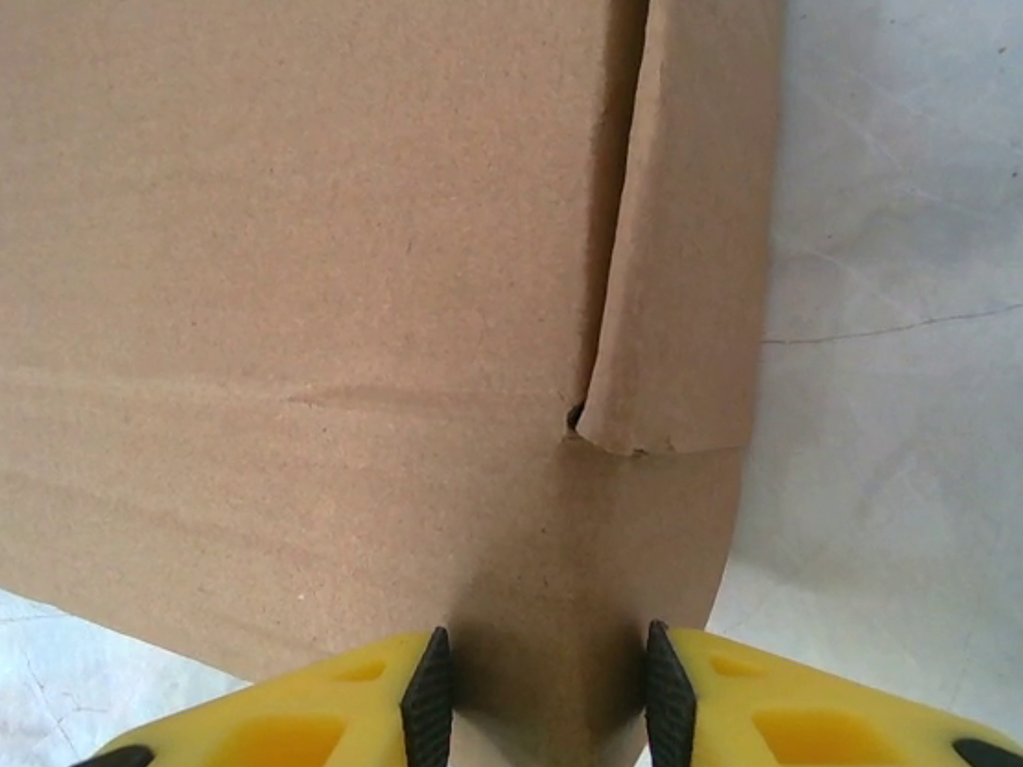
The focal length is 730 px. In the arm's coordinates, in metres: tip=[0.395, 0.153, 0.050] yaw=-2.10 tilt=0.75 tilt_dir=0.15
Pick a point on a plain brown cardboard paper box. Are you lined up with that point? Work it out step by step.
Plain brown cardboard paper box: pixel (317, 225)
Where the gripper would land if lowered vertically: (548, 668)
Offset right in the picture ≈ -0.031 m
Offset up in the picture ≈ 0.062 m
Picture right, in the arm's axes = (cos(yaw), sin(yaw)) = (cos(-2.10), sin(-2.10)) = (-0.505, -0.863)
Picture up, in the arm's axes = (-sin(yaw), cos(yaw)) = (0.863, -0.505)
Move = offset right · picture right + offset up · picture up = -0.031 · (-0.505, -0.863) + 0.062 · (0.863, -0.505) = (0.069, -0.005) m
Target = tip + move = (0.395, 0.153) + (0.069, -0.005) = (0.464, 0.148) m
Length of the move = √(0.069² + (-0.005)²) = 0.069 m
Lined up (within 0.02 m)? 0.069 ≥ 0.02, so no
